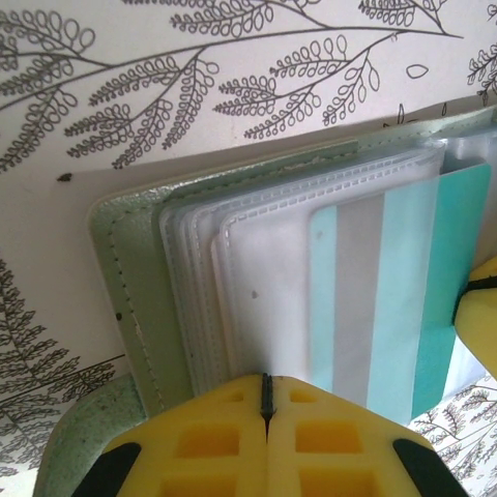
The card holder at (125, 279), left or right of the fingertips, and how much, in mm? Write numbers in words.
=> left: twenty-seven millimetres
Camera distance of the card holder at (125, 279), in mm? Write numbers in words.
=> seventy-eight millimetres
